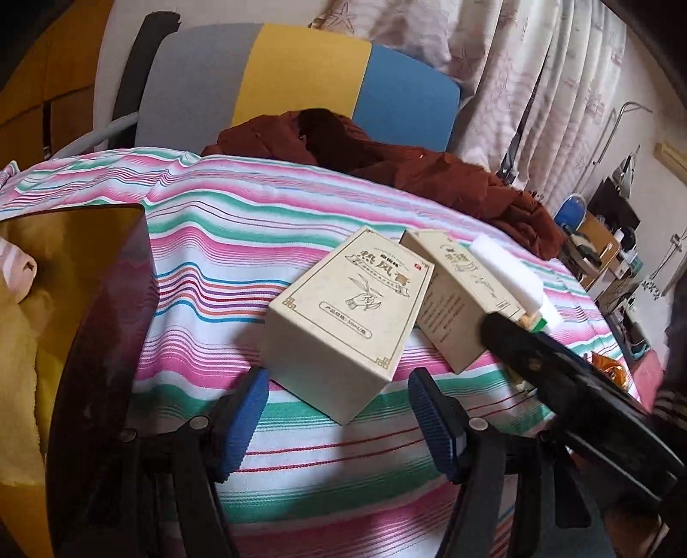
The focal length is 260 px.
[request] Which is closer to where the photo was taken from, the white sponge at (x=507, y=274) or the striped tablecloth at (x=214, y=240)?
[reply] The striped tablecloth sits closer.
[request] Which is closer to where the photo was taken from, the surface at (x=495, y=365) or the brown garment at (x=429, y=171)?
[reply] The surface at (x=495, y=365) sits closer.
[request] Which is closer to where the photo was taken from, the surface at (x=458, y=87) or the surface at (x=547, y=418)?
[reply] The surface at (x=547, y=418) sits closer.
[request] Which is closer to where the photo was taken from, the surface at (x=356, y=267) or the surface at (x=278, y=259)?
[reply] The surface at (x=356, y=267) sits closer.
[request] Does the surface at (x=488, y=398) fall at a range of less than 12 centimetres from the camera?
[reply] No.
